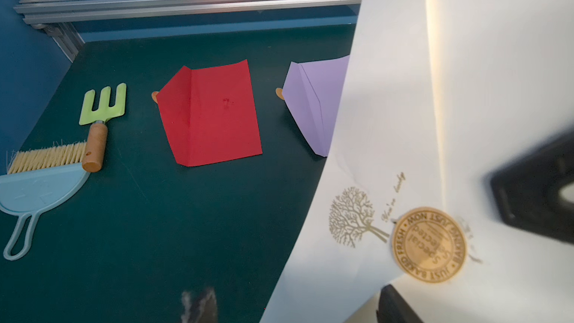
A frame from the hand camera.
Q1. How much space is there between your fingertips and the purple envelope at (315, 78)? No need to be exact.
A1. roughly 41cm

